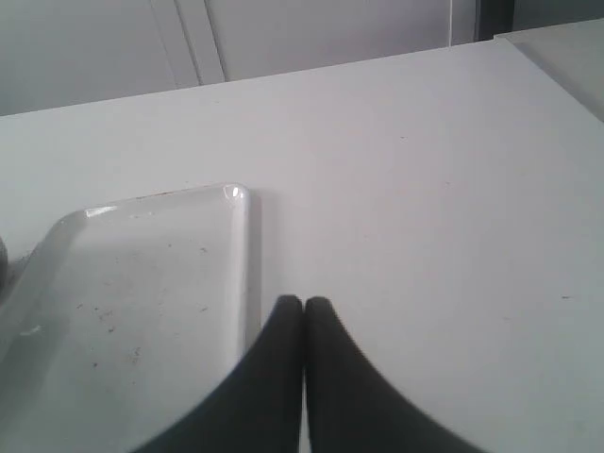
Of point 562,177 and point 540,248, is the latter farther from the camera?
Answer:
no
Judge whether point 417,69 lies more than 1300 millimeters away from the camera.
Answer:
no
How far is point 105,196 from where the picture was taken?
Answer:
516 millimeters
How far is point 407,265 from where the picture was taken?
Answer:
354 millimeters
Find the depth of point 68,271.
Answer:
417 millimeters
